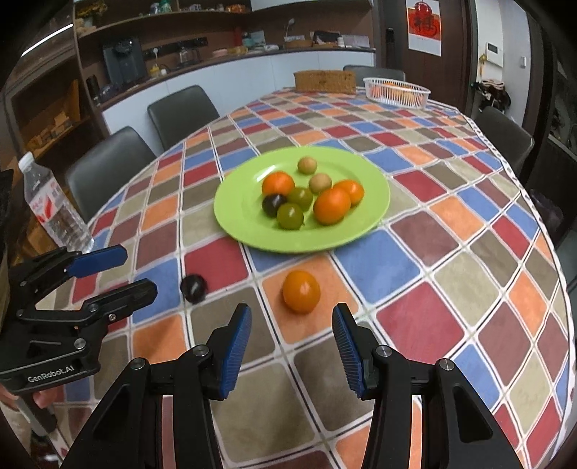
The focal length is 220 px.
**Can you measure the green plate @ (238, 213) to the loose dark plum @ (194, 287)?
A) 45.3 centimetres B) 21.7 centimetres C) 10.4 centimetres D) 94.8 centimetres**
C

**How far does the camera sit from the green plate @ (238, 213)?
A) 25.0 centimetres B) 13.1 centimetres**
A

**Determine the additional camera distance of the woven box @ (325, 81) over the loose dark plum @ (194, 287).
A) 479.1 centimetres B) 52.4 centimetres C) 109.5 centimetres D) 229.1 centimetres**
B

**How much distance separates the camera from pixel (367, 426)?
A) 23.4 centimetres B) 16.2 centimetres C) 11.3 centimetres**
C

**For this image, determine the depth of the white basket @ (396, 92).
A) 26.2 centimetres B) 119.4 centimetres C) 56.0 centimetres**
C

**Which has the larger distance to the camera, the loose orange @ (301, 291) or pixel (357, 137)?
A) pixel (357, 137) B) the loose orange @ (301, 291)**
A

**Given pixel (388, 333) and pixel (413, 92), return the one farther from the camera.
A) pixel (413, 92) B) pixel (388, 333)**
A

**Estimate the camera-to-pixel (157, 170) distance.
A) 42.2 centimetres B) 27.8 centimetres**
A

